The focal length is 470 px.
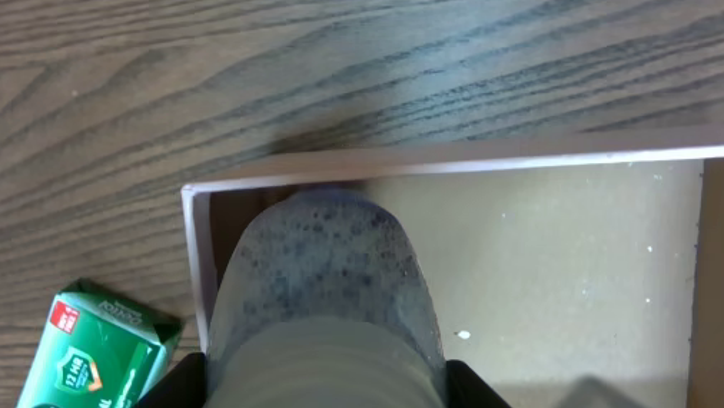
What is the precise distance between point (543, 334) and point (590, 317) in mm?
22

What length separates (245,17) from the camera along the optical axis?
0.195m

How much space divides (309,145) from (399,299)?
0.399 feet

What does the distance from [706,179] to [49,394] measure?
30.0 centimetres

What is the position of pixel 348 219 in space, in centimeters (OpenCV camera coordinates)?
(-0.3, 0.4, 10.6)

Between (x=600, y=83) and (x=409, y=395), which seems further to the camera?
(x=600, y=83)

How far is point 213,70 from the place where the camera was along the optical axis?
0.654 feet

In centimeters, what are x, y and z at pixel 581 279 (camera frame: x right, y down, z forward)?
(9.7, 3.4, 21.1)

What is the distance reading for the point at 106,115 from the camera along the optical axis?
203 mm

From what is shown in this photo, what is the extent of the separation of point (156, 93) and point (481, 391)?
0.184 metres

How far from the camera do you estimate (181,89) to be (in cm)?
20.1

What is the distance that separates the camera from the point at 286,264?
0.094 metres

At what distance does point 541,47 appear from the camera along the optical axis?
19.6cm

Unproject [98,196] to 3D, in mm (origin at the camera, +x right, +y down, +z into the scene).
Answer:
(-124, -3, 210)

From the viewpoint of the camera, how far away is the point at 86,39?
19.8cm

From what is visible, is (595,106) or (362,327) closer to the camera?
(362,327)

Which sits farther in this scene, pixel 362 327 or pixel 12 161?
pixel 12 161

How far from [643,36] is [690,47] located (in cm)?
1.9

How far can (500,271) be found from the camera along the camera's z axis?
0.211m

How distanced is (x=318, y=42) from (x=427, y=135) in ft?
0.199

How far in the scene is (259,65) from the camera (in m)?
0.199
